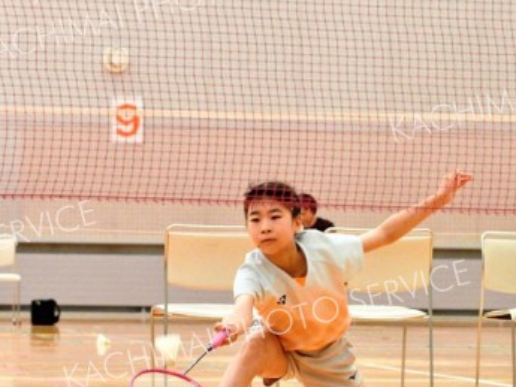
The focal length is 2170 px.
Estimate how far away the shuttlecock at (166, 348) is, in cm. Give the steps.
Edge pixels: (167, 333), (167, 363)
Real size ≈ 12.3 cm
Size in pixels = 363 - 333 = 30 px
Distance from the camera = focal length * real size / size in pixels = 2170 * 12.3 / 30 = 889.7 cm
